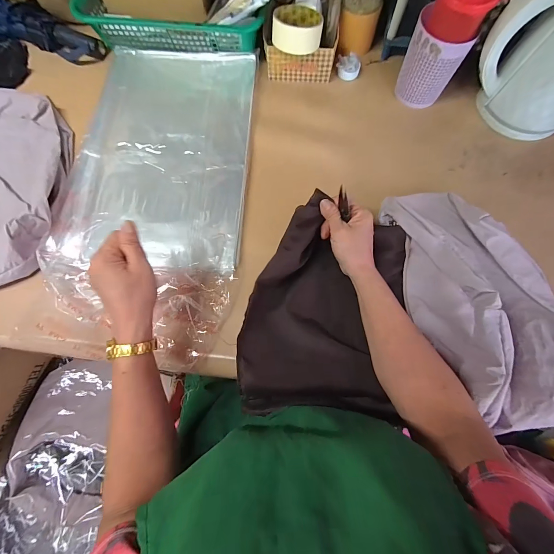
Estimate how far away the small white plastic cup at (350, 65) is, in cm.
54.0
